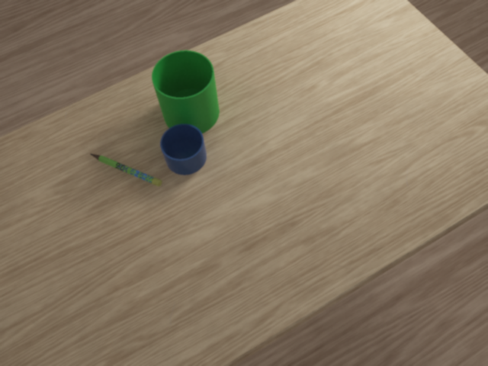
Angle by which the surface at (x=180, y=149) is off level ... 0°
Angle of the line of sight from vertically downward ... 29°
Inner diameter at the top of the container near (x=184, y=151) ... 6 cm
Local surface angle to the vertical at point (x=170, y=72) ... 0°
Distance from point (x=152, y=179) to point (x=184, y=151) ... 7 cm
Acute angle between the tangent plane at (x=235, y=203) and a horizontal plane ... 0°
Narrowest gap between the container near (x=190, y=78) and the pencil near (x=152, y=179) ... 9 cm
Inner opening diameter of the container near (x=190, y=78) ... 9 cm
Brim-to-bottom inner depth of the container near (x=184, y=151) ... 4 cm
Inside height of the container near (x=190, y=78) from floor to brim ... 9 cm
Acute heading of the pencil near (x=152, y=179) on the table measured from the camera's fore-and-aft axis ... 59°
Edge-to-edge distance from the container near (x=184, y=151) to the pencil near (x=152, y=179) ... 2 cm
